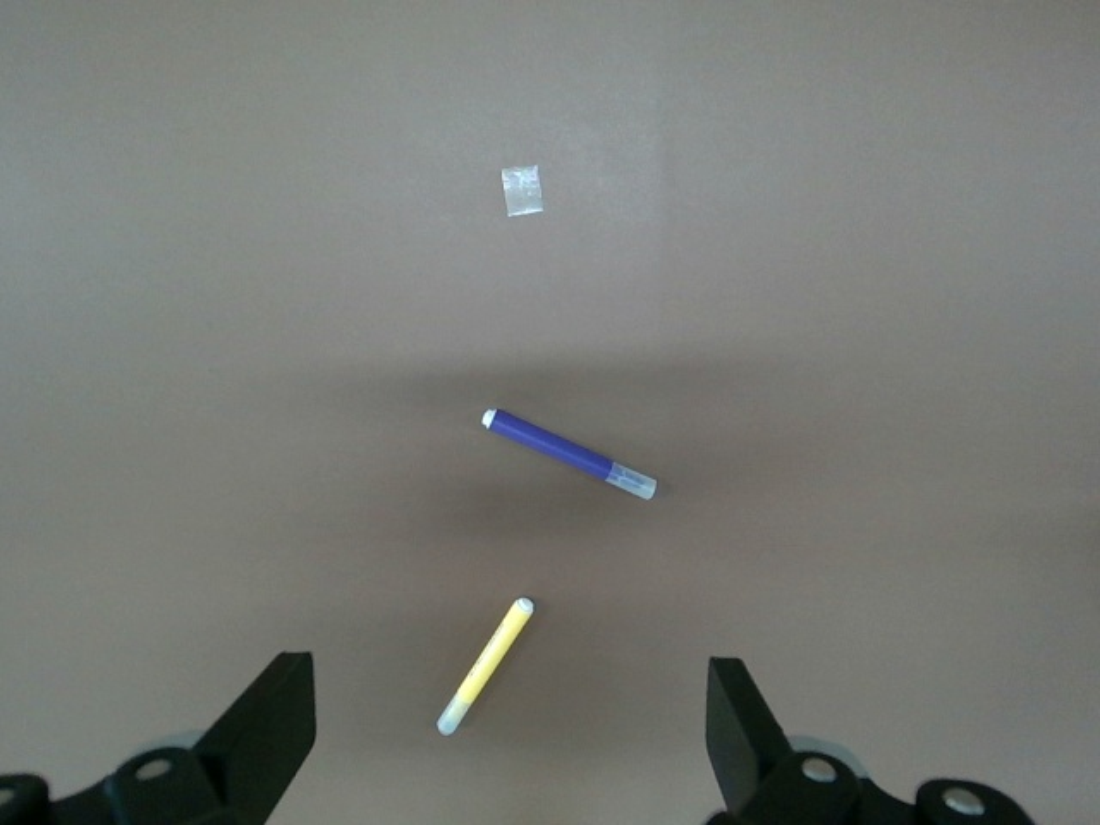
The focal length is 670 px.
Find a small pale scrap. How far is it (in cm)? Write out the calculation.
Pixel: (525, 191)
Edge pixels: (519, 167), (526, 215)
Size in the image = √((526 − 519)² + (215 − 167)²) = 49 px
Real size ≈ 3.0 cm
Distance from the camera = focal length × real size ÷ size in the image = 670 × 3.0 ÷ 49 = 41.0 cm
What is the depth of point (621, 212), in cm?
43.8
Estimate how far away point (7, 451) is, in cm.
48.5
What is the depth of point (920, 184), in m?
0.431
